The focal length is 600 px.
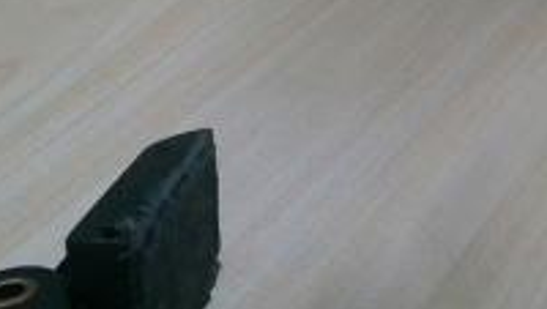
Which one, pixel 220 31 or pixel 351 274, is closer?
pixel 351 274

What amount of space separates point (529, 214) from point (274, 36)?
0.094 meters

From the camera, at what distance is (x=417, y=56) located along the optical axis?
0.611ft

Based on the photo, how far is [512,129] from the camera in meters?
0.171

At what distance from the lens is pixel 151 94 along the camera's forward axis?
0.574 feet

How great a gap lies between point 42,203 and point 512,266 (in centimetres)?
11.9

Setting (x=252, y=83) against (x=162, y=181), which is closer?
(x=162, y=181)

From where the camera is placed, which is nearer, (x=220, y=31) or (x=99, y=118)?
(x=99, y=118)

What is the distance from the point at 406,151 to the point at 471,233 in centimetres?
2.9

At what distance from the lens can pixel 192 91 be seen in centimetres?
17.6

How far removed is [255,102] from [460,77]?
65 millimetres

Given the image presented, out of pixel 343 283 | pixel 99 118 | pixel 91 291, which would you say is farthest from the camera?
pixel 99 118

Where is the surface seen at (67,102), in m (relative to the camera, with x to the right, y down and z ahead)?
(-0.057, -0.015, 0.173)

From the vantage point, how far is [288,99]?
0.574 ft

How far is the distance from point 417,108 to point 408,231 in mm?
41

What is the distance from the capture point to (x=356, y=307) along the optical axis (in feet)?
0.460

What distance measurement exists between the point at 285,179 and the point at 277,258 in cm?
2.3

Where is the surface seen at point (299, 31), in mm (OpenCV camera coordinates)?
(9, -40, 191)

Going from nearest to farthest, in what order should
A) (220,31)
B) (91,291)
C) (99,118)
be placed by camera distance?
1. (91,291)
2. (99,118)
3. (220,31)

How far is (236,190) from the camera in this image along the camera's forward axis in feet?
0.518

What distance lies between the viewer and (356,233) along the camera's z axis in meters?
0.151

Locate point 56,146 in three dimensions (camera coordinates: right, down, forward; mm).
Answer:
(-57, -2, 164)

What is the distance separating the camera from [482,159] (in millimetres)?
164
